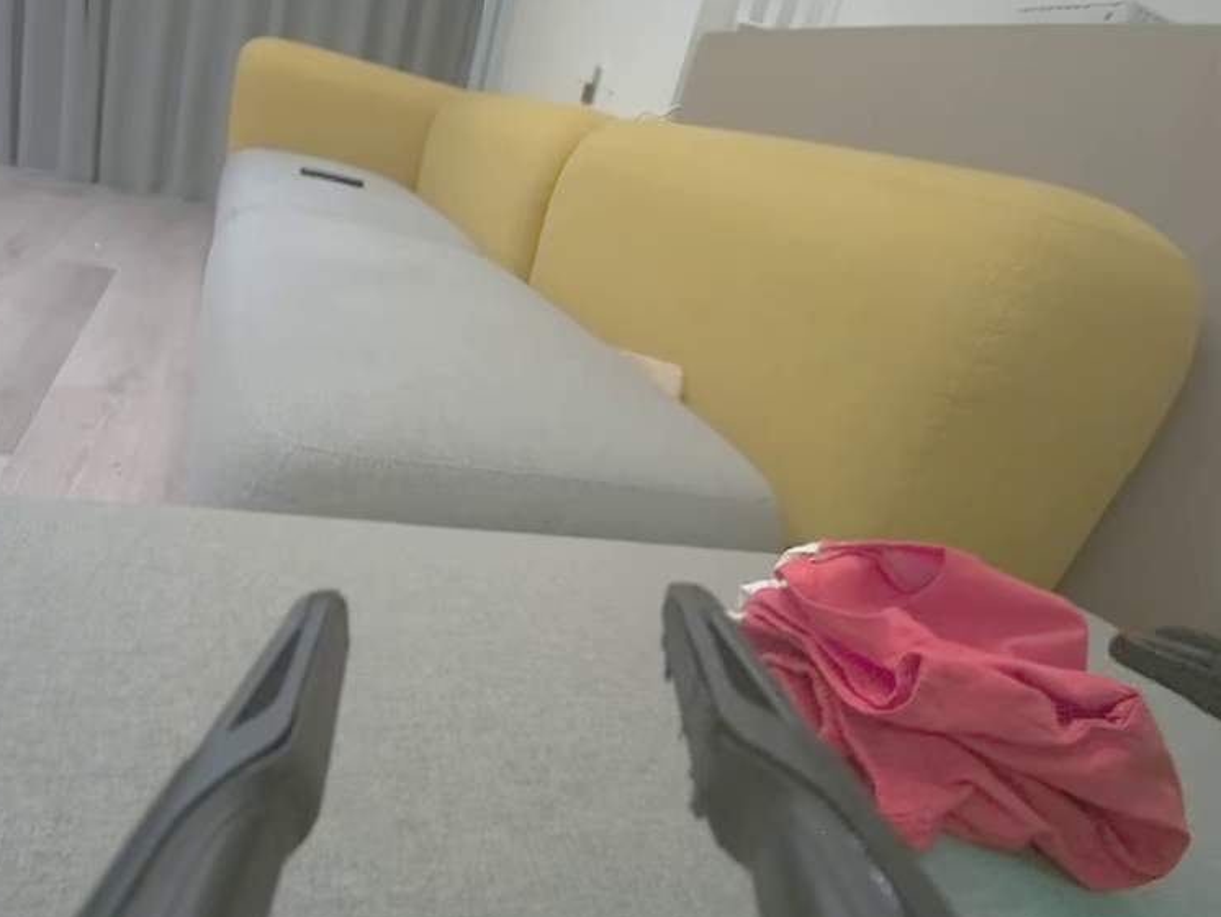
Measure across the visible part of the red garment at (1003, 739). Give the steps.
Physical span ≈ 17.0 cm
Opposite edges: (844, 544), (1123, 886)
Span in pixels = √((1123 − 844)² + (886 − 544)²) = 441 px
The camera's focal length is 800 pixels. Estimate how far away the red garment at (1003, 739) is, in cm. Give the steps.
Depth = focal length × physical span / span in pixels = 800 × 17.0 / 441 = 30.8 cm
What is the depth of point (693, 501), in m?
0.760
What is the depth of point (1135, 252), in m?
0.701
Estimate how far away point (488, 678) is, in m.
0.335
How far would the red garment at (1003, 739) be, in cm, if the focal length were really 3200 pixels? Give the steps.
Depth = focal length × physical span / span in pixels = 3200 × 17.0 / 441 = 123.4 cm
